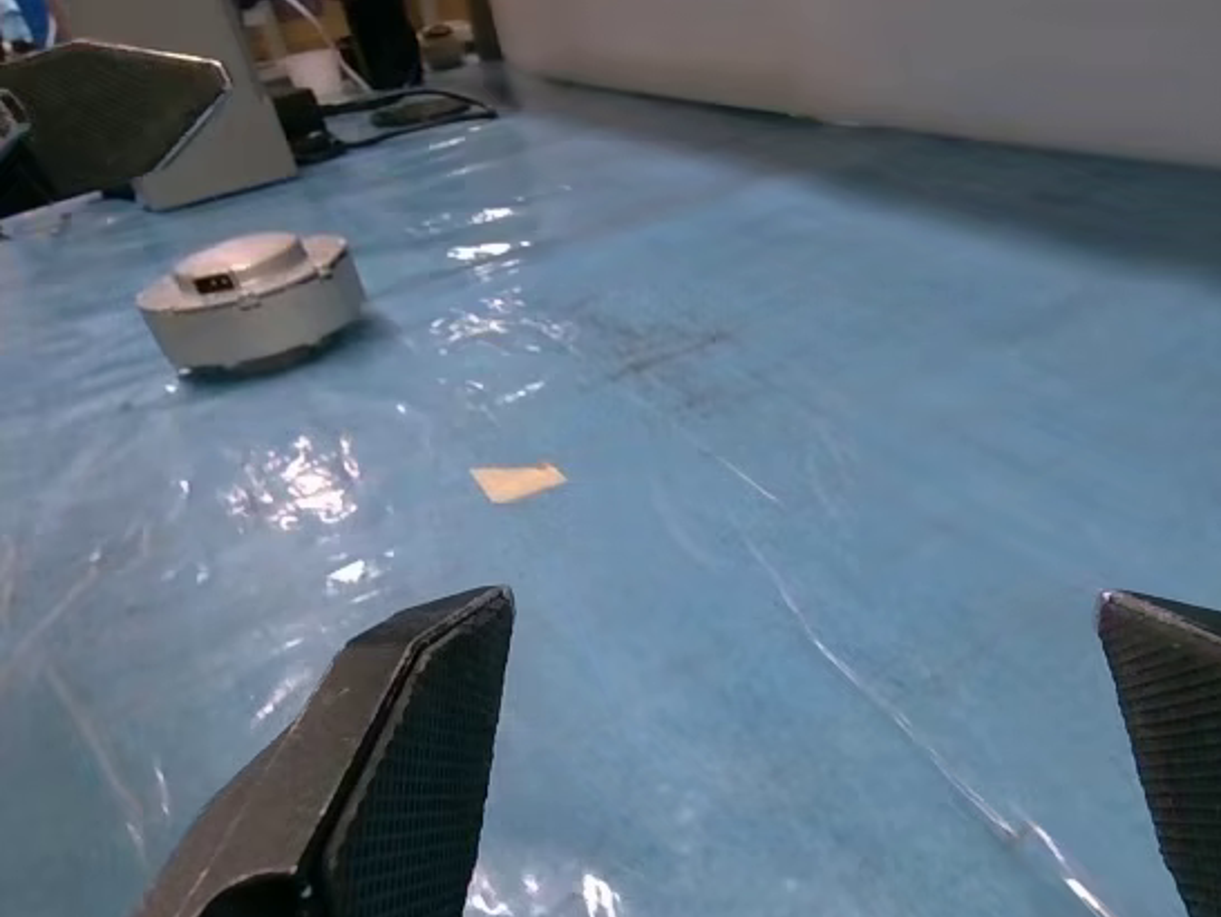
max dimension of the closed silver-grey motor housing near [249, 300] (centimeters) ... 9.0
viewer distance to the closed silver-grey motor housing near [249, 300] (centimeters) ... 37.1
